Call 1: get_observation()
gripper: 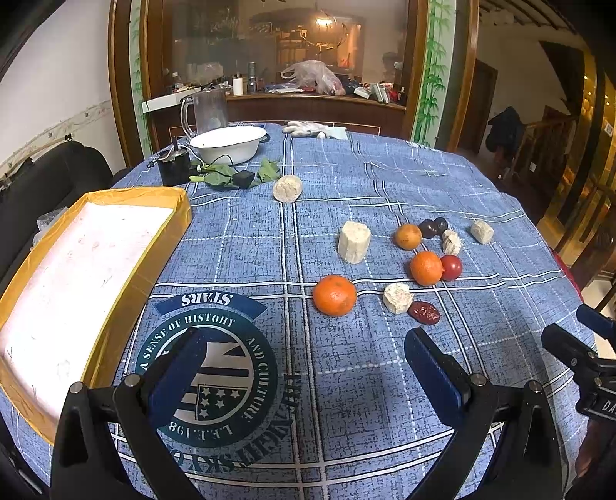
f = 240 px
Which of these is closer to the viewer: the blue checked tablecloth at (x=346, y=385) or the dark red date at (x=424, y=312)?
Between the blue checked tablecloth at (x=346, y=385) and the dark red date at (x=424, y=312), the one closer to the camera is the blue checked tablecloth.

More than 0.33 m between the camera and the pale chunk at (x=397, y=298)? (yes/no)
No

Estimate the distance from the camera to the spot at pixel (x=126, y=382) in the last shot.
The distance from the camera to the spot at pixel (x=126, y=382) in the last shot is 0.056 m.

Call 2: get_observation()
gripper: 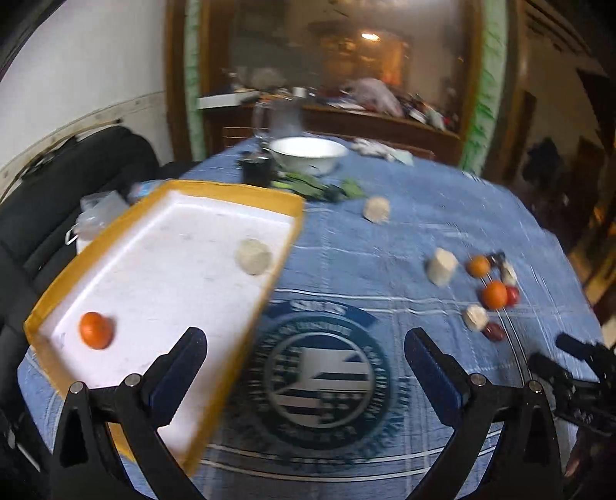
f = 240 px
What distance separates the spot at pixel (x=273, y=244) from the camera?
From the lens, the spot at pixel (x=273, y=244) is about 0.284 m away.

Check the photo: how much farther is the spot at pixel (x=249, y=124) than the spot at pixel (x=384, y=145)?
The front-to-back separation from the spot at pixel (x=384, y=145) back to the spot at pixel (x=249, y=124) is 0.349 m.

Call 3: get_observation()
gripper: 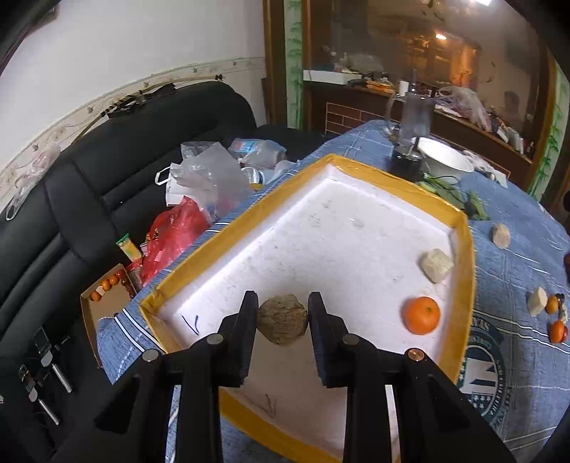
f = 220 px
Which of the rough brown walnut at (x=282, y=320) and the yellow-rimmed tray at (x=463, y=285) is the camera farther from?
Between the yellow-rimmed tray at (x=463, y=285) and the rough brown walnut at (x=282, y=320), the one that lies farther from the camera is the yellow-rimmed tray.

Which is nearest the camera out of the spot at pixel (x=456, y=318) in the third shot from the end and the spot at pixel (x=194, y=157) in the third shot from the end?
From the camera's viewpoint, the closer of the spot at pixel (x=456, y=318) in the third shot from the end and the spot at pixel (x=194, y=157) in the third shot from the end is the spot at pixel (x=456, y=318) in the third shot from the end.

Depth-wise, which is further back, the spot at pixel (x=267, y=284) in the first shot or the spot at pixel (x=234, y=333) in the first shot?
In terms of distance to the camera, between the spot at pixel (x=267, y=284) in the first shot and the spot at pixel (x=234, y=333) in the first shot the larger belongs to the spot at pixel (x=267, y=284) in the first shot.

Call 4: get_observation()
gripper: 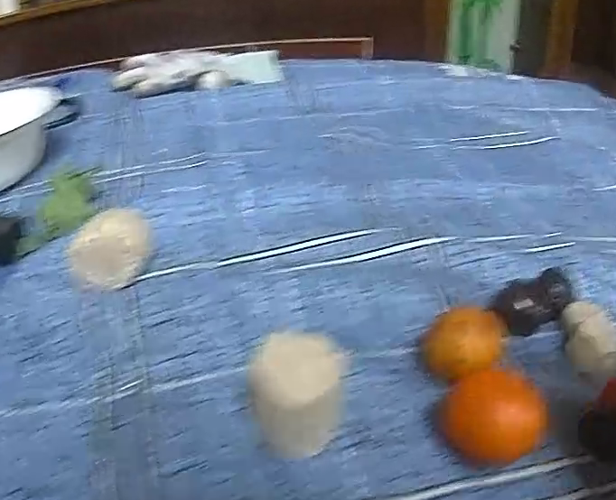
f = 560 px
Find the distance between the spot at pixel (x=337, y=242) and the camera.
From the lens, the spot at pixel (x=337, y=242) is about 0.295 m away.

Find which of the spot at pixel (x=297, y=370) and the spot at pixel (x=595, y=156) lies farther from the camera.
Looking at the spot at pixel (x=297, y=370) and the spot at pixel (x=595, y=156), the one further back is the spot at pixel (x=595, y=156).

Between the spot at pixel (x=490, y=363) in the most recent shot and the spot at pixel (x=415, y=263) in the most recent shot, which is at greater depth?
Comparing the spot at pixel (x=415, y=263) in the most recent shot and the spot at pixel (x=490, y=363) in the most recent shot, the more distant object is the spot at pixel (x=415, y=263) in the most recent shot.

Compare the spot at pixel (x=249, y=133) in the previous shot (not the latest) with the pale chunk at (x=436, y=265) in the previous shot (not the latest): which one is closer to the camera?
Looking at the spot at pixel (x=249, y=133) in the previous shot (not the latest) and the pale chunk at (x=436, y=265) in the previous shot (not the latest), what sits nearer the lens is the pale chunk at (x=436, y=265) in the previous shot (not the latest).

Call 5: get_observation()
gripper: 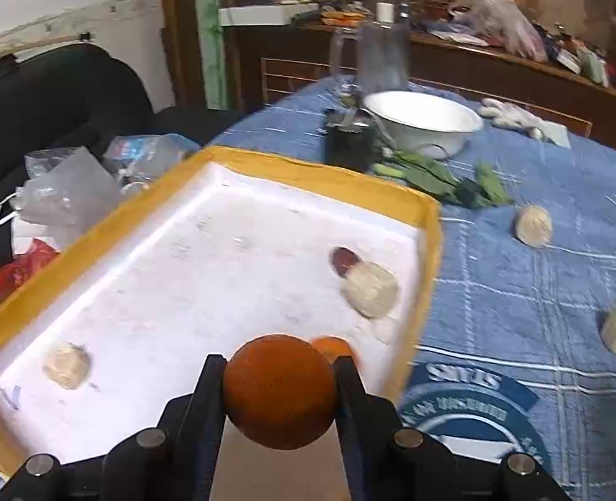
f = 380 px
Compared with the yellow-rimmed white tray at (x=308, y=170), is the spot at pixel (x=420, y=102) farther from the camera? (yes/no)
Yes

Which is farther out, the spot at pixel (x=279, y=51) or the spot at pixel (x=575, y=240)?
Looking at the spot at pixel (x=279, y=51) and the spot at pixel (x=575, y=240), the one further back is the spot at pixel (x=279, y=51).

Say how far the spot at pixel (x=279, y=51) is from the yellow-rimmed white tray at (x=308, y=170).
In the real scene, the spot at pixel (x=279, y=51) and the yellow-rimmed white tray at (x=308, y=170) are separated by 0.865 m, point to point.

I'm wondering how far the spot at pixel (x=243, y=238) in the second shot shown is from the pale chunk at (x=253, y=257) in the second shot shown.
distance from the pale chunk at (x=253, y=257) in the second shot shown to the spot at pixel (x=243, y=238) in the second shot shown is roughly 0.070 m

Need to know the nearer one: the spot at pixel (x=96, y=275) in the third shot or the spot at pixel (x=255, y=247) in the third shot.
Between the spot at pixel (x=96, y=275) in the third shot and the spot at pixel (x=255, y=247) in the third shot, the one that comes first in depth is the spot at pixel (x=255, y=247) in the third shot.

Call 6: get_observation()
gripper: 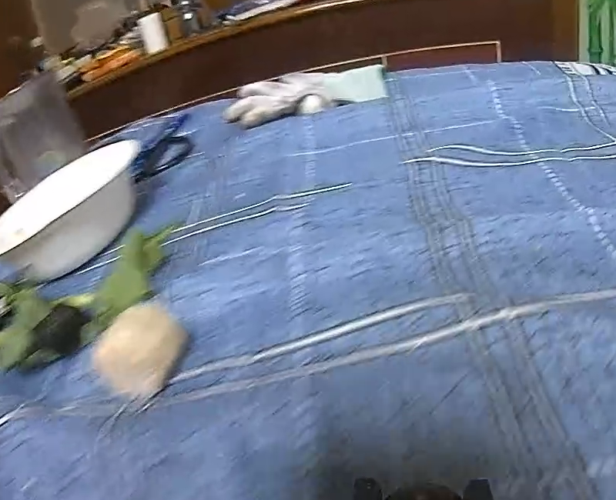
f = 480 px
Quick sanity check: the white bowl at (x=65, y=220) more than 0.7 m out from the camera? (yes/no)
No

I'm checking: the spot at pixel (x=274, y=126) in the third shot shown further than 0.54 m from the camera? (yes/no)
Yes

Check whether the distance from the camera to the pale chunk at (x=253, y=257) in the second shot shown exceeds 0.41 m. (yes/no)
No

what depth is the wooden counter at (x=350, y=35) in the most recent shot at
The depth of the wooden counter at (x=350, y=35) in the most recent shot is 0.748 m.

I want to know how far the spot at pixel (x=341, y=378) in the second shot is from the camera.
The spot at pixel (x=341, y=378) in the second shot has a depth from the camera of 0.170 m.

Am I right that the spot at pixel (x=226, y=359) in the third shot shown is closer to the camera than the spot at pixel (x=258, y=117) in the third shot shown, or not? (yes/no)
Yes

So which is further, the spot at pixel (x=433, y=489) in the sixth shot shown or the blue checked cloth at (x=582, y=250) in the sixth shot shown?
Of the spot at pixel (x=433, y=489) in the sixth shot shown and the blue checked cloth at (x=582, y=250) in the sixth shot shown, the one farther from the camera is the blue checked cloth at (x=582, y=250) in the sixth shot shown.

